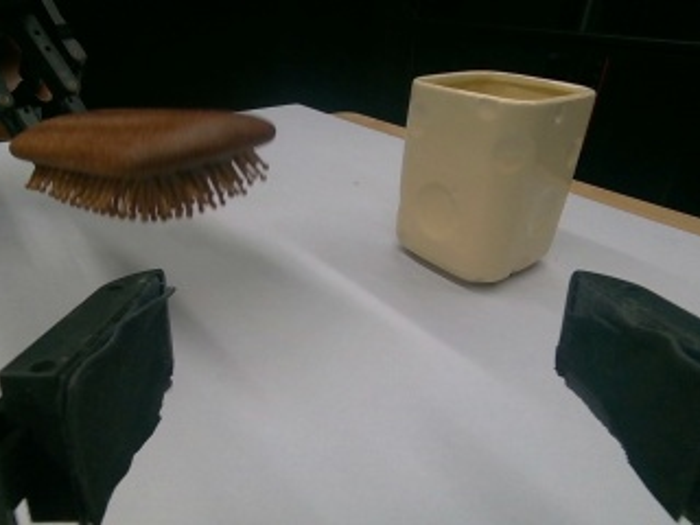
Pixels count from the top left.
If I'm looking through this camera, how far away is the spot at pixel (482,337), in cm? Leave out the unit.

25.1

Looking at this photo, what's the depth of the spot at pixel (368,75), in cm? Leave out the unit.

153.8

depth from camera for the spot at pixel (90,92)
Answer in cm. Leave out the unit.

94.0

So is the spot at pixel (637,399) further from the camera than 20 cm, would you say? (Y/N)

N

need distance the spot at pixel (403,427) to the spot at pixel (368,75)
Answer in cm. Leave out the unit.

150.1

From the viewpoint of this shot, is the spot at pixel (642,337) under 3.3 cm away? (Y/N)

N

